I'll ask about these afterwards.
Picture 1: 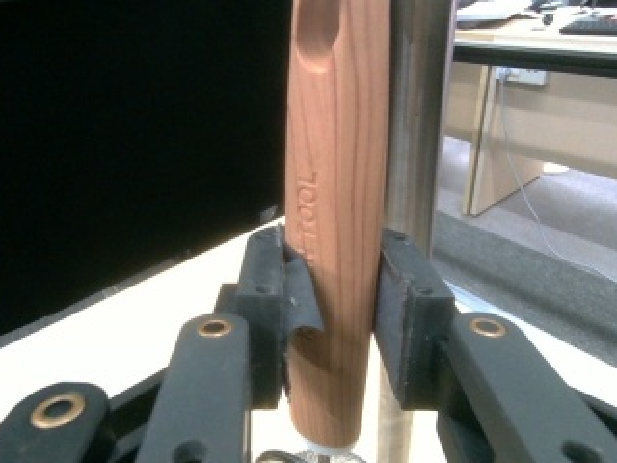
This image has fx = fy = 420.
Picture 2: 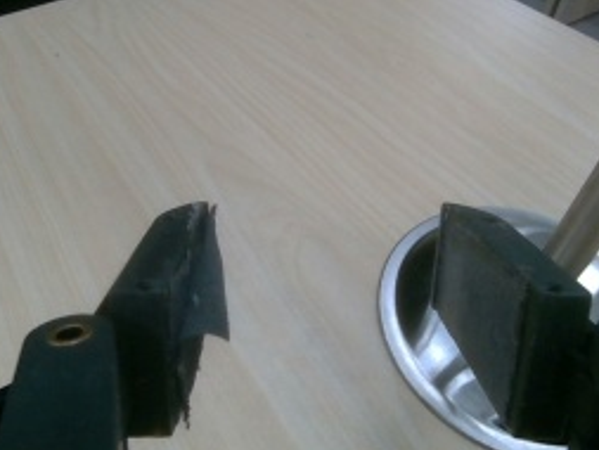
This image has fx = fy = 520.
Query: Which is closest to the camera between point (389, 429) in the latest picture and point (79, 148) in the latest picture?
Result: point (389, 429) in the latest picture
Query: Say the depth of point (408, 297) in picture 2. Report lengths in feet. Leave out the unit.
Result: 0.9
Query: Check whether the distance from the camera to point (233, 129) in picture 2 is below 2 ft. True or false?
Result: true
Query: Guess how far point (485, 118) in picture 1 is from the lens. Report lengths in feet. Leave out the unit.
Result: 5.3
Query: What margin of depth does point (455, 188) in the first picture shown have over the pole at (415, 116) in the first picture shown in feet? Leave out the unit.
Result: 6.3
